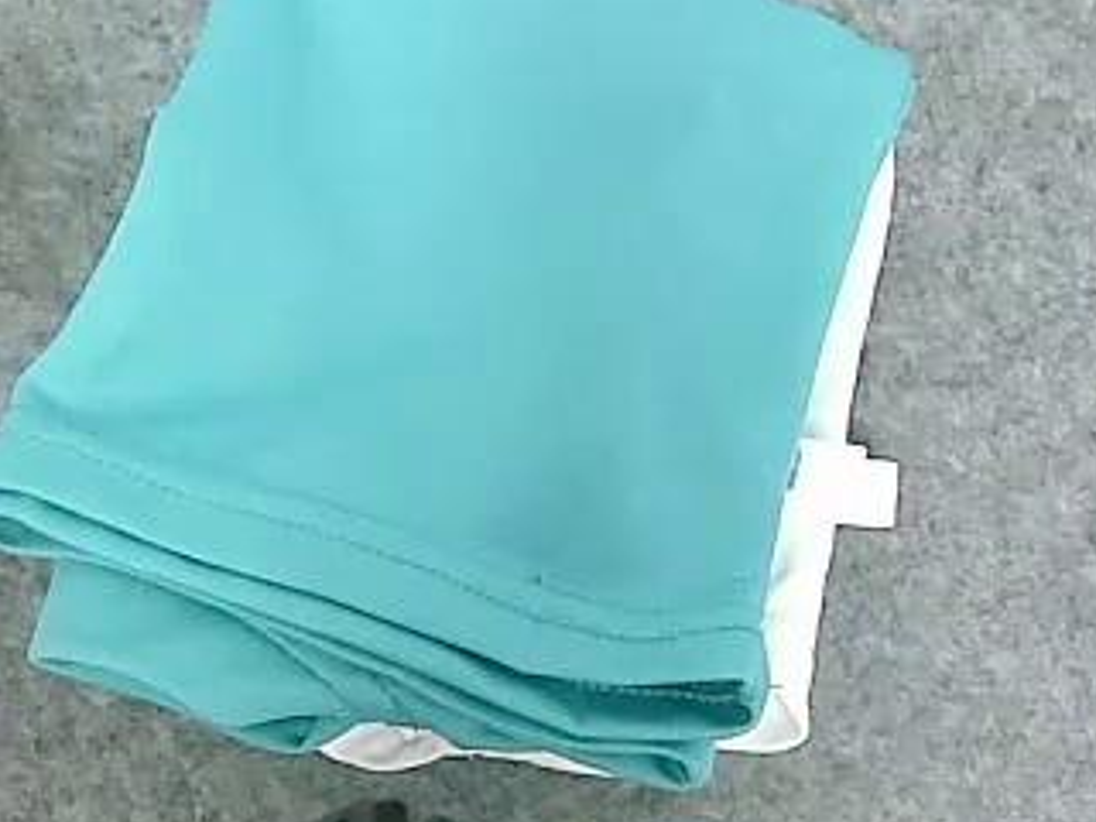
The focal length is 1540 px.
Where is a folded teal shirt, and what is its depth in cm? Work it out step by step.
Position in the image: (488, 289)
Edge pixels: (122, 222), (894, 502)
Apparent size = √((894 − 122)² + (502 − 222)²) = 821 px
Physical size ≈ 15.9 cm
Depth = focal length × physical size ÷ apparent size = 1540 × 15.9 ÷ 821 = 29.8 cm
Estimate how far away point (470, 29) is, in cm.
30.9
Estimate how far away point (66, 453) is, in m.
0.267
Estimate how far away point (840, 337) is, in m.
0.309
